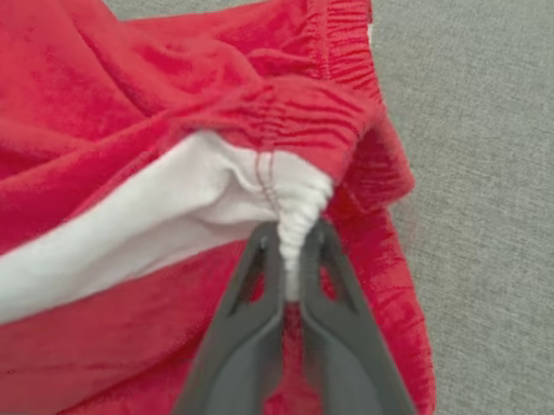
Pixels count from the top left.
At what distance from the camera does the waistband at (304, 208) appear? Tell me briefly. It's about 9.7 centimeters away.
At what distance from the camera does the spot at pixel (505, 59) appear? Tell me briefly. It's about 23.2 centimeters away.
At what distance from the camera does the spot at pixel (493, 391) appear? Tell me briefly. It's about 14.9 centimeters away.
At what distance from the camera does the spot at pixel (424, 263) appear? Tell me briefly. It's about 16.9 centimeters away.
